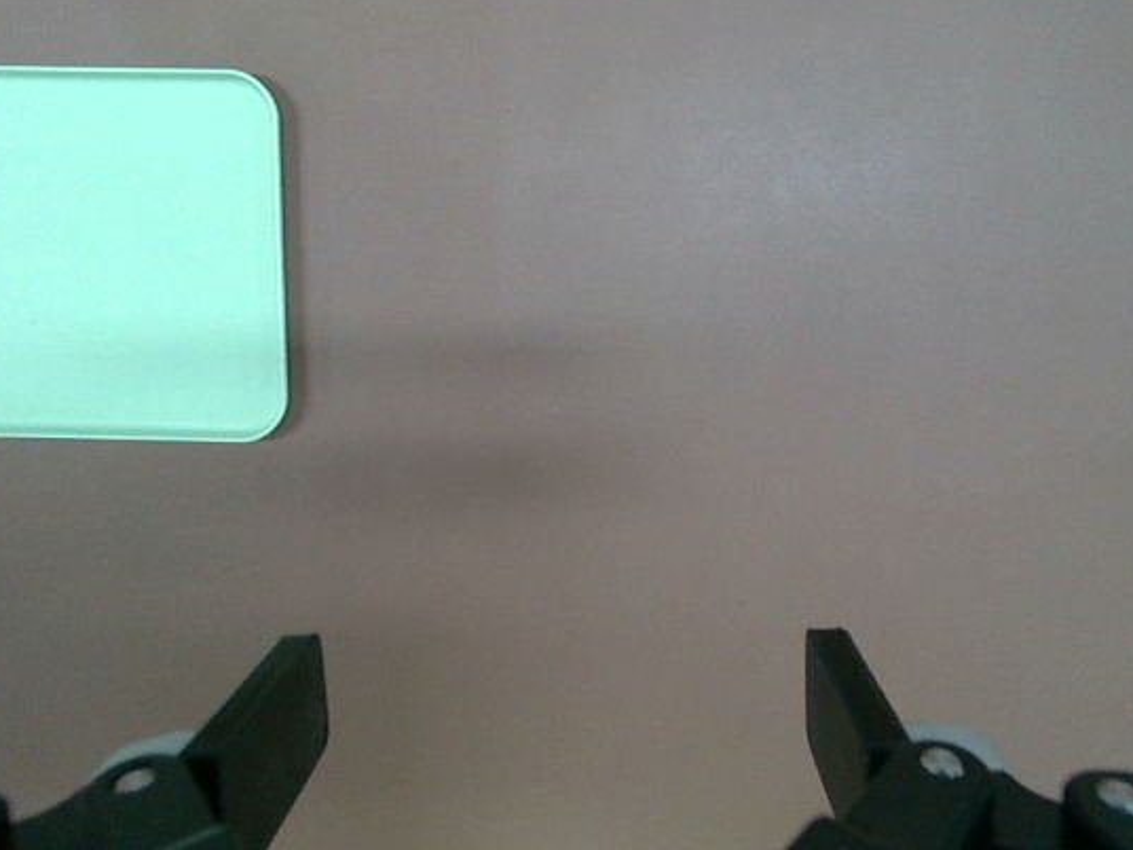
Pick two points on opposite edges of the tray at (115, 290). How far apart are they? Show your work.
Real size ~ 26.5 cm
Opposite edges: (113, 70), (113, 436)
Apparent size = 436 - 70 = 366 px
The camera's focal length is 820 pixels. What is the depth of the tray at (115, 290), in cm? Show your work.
Distance from the camera = focal length * real size / apparent size = 820 * 26.5 / 366 = 59.4 cm
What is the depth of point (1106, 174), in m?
0.570
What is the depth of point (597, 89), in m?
0.571
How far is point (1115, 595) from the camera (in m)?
0.609
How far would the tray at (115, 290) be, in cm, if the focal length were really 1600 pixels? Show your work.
Distance from the camera = focal length * real size / apparent size = 1600 * 26.5 / 366 = 115.8 cm
